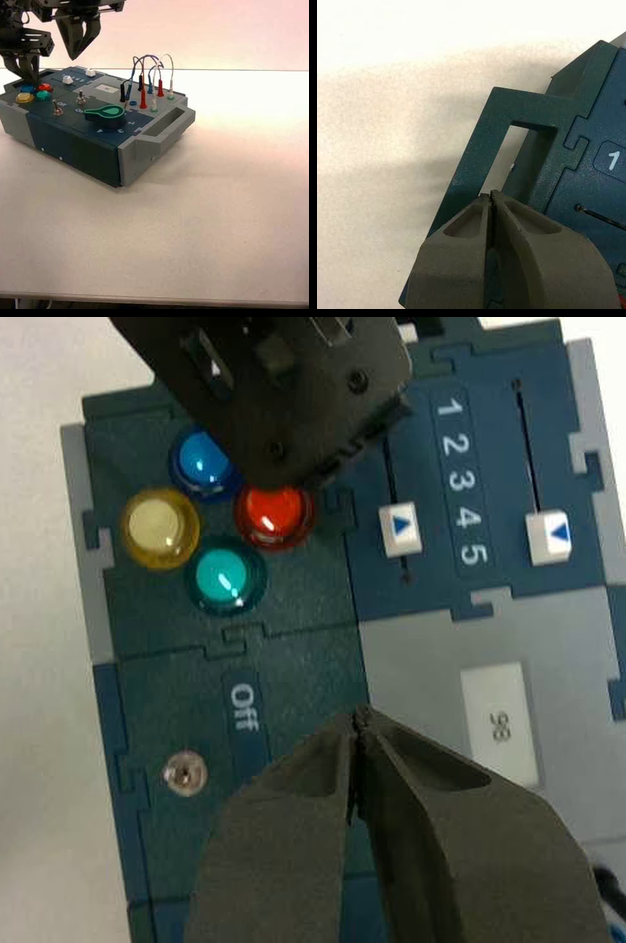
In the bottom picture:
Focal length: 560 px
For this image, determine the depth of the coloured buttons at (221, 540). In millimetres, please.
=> 221 millimetres.
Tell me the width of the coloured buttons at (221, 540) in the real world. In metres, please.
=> 0.030 metres.
